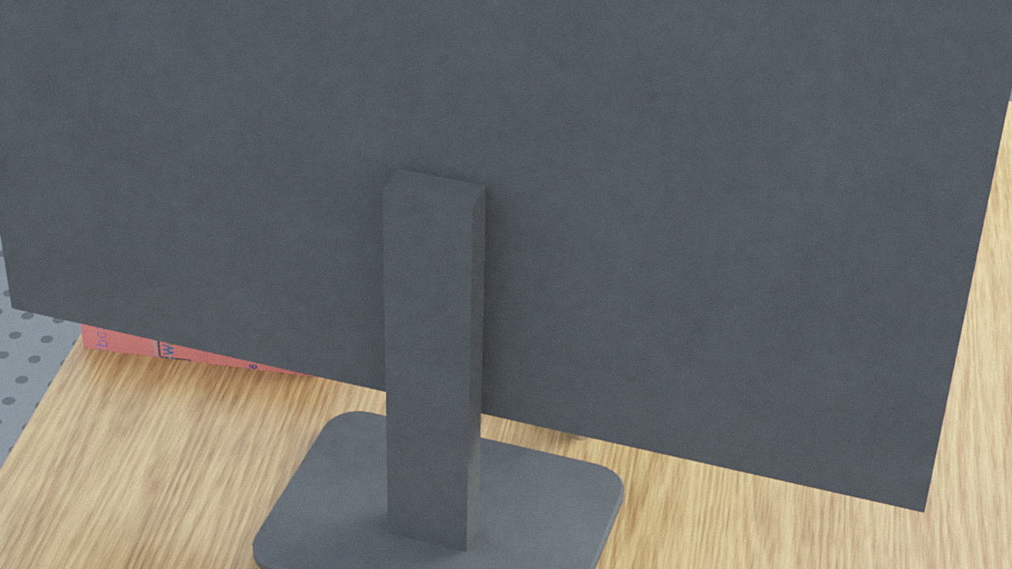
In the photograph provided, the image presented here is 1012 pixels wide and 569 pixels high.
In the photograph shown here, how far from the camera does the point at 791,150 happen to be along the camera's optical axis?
1.036 m

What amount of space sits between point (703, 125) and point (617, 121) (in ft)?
0.159

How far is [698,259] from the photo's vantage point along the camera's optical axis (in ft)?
3.594

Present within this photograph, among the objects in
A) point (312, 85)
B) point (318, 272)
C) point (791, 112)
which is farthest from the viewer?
point (318, 272)

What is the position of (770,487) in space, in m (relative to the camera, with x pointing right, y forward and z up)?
(0.184, 1.322, -0.141)

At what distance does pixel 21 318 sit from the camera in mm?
2566

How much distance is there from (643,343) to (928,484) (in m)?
0.189

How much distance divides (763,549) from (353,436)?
0.296 metres

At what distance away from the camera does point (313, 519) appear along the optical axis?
1.270 metres

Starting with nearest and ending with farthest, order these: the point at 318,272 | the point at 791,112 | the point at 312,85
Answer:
1. the point at 791,112
2. the point at 312,85
3. the point at 318,272

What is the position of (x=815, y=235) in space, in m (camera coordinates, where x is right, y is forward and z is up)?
(0.173, 1.062, 0.027)

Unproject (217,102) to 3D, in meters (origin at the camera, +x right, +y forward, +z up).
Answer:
(-0.172, 1.140, 0.109)

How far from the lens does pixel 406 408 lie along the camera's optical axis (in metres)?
1.194

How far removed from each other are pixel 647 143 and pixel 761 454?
22.1 cm

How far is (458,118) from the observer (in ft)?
3.585

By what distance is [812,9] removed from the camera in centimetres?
98.6

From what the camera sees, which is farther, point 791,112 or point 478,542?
point 478,542

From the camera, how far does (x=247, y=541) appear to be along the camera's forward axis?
1.266 m

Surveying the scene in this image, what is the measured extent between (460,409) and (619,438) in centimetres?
10.1

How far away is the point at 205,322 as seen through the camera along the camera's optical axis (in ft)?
4.078

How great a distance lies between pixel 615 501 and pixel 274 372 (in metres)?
0.286

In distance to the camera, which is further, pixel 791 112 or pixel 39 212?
pixel 39 212
